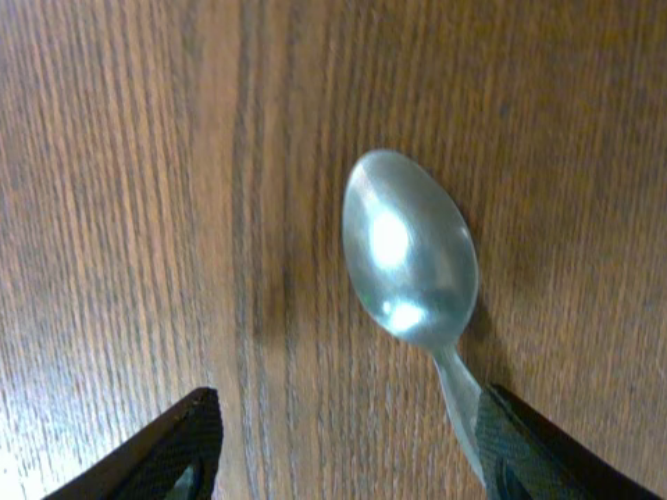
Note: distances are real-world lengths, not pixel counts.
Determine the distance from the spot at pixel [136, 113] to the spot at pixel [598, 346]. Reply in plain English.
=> Looks like 5.3 inches.
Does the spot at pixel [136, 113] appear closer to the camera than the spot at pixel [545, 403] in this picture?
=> Yep
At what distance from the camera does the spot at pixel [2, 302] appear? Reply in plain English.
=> It's roughly 4.2 inches from the lens.
